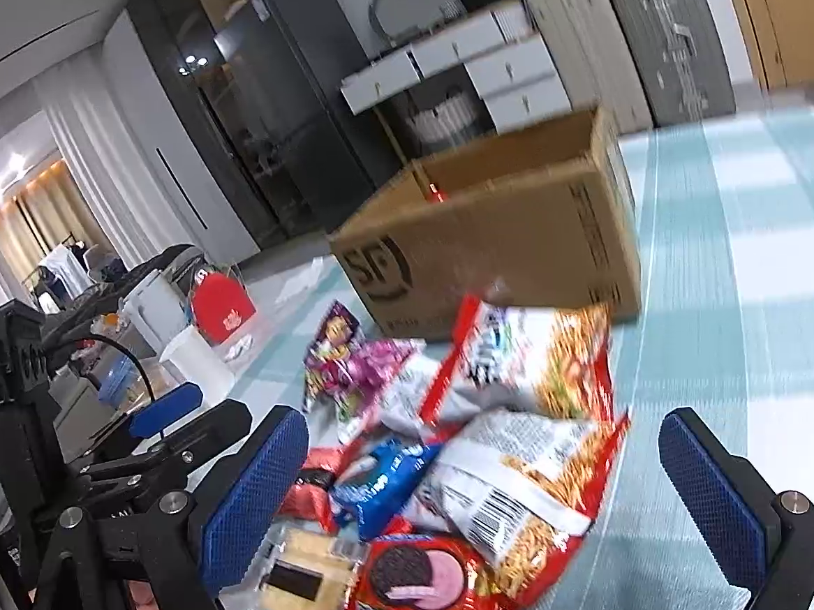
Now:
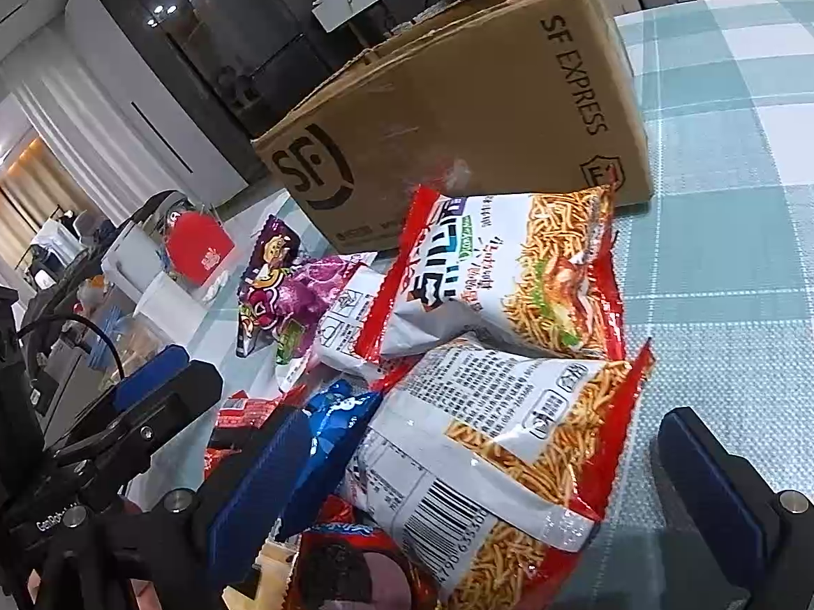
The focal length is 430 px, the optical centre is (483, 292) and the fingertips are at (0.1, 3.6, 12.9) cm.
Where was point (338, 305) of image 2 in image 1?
[397, 379]
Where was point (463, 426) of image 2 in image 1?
[510, 457]
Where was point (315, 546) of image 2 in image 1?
[385, 552]
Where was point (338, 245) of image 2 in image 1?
[386, 330]
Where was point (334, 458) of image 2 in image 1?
[402, 488]
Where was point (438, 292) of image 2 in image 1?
[487, 376]
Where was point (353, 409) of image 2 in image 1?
[421, 454]
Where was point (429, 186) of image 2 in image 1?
[474, 295]
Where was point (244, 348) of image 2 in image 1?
[308, 406]
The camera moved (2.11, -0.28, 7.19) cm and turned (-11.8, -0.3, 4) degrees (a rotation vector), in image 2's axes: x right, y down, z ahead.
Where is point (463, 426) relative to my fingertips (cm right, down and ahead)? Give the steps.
Match in image 1: (510, 457)
Lens distortion: too large to triangulate
Depth ≈ 10.1 cm
Right of the camera ≈ -0.5 cm
Down from the camera ≈ 3.3 cm
From the fingertips = (right, down, depth) - fingertips = (-0.5, 3.3, 10.1) - (0.1, 3.6, 12.9) = (-0.6, -0.3, -2.8) cm
Would closing now pinch that exact spot? maybe
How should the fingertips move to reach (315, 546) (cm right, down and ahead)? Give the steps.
Match in image 1: (385, 552)
Lens distortion: noticeable, but triangulation still works here
Corrected for the turn = (385, 552) rotated by (11.8, 0.3, -4) degrees = (410, 448)
Disparity in y = 448 - 546 = -98 px
Pixels from centre = 448 - 292 = 156 px
Depth = (focal length × move down - pixels from centre × move ahead) / disparity = (430 × (-0.28) - 156 × 7.19) / (-98) = (-120.4 - 1121.64) / (-98) = -1242.04 / (-98) = 12.7 cm
Right of the camera ≈ -6.1 cm
Down from the camera ≈ 9.2 cm
From the fingertips = (right, down, depth) - fingertips = (-6.1, 9.2, 12.7) - (0.1, 3.6, 12.9) = (-6.2, 5.6, -0.2) cm
Would closing now pinch that exact spot? no
